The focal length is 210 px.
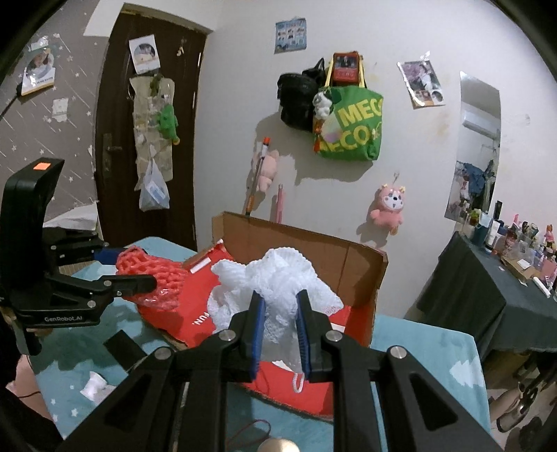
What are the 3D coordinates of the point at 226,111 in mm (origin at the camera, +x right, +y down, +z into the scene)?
(-360, -892, 1234)

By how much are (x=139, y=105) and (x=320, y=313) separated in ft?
4.72

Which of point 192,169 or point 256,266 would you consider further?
point 192,169

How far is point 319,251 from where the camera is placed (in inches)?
15.87

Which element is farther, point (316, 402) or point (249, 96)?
point (249, 96)

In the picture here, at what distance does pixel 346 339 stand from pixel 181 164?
1.64 meters

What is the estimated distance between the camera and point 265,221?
433mm

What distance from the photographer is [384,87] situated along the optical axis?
799 millimetres

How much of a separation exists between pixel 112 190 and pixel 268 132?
3.323 feet

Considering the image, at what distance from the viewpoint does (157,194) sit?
1.12m

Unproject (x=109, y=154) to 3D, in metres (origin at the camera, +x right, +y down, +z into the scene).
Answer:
(-0.965, -0.494, 0.850)

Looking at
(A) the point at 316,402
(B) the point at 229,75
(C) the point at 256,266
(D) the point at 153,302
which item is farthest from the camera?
(B) the point at 229,75

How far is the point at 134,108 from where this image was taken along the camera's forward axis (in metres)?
0.86

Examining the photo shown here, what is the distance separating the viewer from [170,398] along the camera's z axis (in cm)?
4.6

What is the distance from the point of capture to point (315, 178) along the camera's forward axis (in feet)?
3.83

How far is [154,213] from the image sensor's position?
130.1 centimetres

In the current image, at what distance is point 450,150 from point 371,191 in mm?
531

